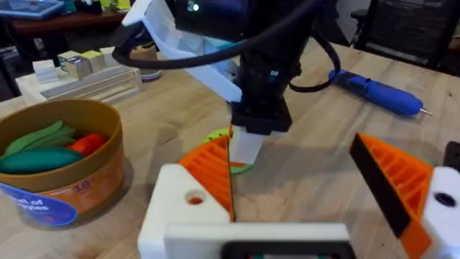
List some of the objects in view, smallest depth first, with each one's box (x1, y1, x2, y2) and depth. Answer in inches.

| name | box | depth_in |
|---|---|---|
| green toy vegetable | [0, 147, 83, 174] | 10.1 |
| brown bucket | [0, 99, 124, 226] | 10.9 |
| green toy vegetable | [4, 121, 63, 156] | 11.3 |
| red toy vegetable | [67, 134, 106, 156] | 12.9 |
| green toy vegetable | [23, 127, 75, 150] | 13.1 |
| green round object | [203, 129, 253, 174] | 17.0 |
| wooden block | [32, 60, 59, 83] | 17.7 |
| wooden block | [66, 55, 93, 80] | 18.4 |
| wooden block | [58, 51, 80, 71] | 18.9 |
| wooden block | [81, 50, 106, 73] | 19.6 |
| wooden block | [100, 47, 121, 68] | 20.4 |
| blue electric screwdriver | [334, 70, 432, 117] | 21.0 |
| black office chair | [351, 0, 460, 69] | 56.8 |

